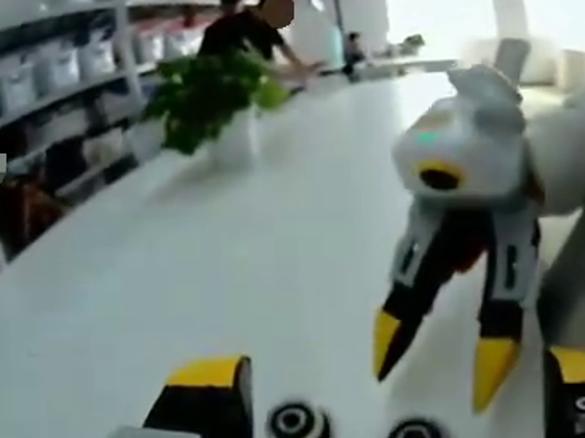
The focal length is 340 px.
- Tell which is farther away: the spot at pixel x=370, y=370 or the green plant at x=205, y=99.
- The green plant at x=205, y=99
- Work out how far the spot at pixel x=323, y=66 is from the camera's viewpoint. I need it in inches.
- Around 77.1 inches
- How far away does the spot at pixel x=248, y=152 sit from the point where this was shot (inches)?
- Around 32.8 inches
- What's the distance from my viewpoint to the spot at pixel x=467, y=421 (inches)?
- Around 6.8 inches
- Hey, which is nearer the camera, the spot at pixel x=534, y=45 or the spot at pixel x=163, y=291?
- The spot at pixel x=163, y=291
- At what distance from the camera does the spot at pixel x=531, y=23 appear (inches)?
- Around 128.4 inches
